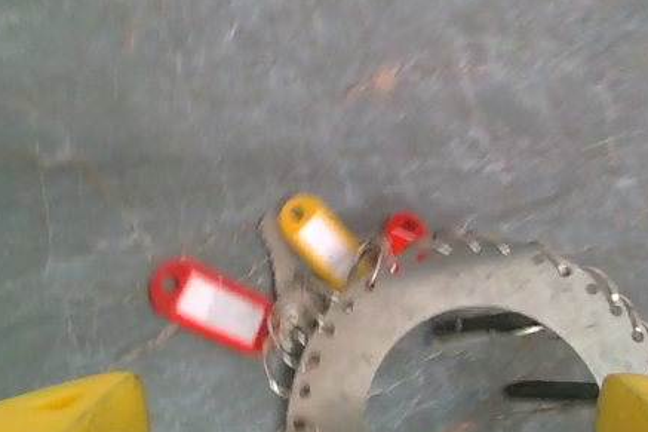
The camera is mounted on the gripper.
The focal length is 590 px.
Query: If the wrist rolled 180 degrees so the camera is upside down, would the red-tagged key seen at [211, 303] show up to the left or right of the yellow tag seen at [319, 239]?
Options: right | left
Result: right
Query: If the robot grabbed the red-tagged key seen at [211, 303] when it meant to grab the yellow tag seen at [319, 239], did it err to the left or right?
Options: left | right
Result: left
